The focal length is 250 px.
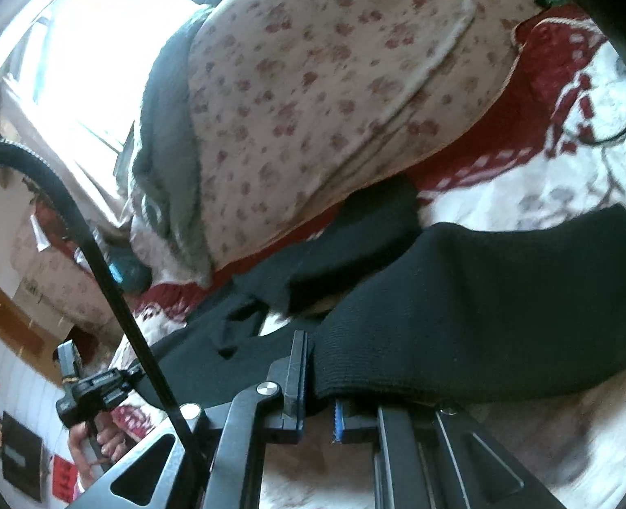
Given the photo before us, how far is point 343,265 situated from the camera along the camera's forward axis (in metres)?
0.215

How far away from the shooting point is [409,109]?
0.297 metres

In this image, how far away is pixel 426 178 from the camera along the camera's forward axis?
28.1 cm

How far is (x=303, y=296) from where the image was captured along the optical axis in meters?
0.235

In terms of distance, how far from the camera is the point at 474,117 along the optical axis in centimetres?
25.9

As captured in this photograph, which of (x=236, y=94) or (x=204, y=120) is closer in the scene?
(x=236, y=94)

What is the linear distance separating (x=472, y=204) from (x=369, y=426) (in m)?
0.205

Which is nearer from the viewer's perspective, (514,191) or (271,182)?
(514,191)

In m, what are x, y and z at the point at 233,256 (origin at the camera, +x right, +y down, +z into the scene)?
(-0.191, 0.004, 0.586)

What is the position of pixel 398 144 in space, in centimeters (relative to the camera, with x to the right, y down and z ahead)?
(12.4, -16.3, 33.0)

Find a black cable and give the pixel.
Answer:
[625,132]

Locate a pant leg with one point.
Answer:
(493,312)

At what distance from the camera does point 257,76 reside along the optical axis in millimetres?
390

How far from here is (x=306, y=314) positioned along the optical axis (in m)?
0.239

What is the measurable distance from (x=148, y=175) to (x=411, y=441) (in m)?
0.775

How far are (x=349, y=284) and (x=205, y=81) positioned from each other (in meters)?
0.535

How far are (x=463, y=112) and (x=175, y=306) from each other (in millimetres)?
840

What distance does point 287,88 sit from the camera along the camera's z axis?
0.388 metres

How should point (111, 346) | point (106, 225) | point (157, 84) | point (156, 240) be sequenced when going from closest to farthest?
1. point (157, 84)
2. point (156, 240)
3. point (106, 225)
4. point (111, 346)
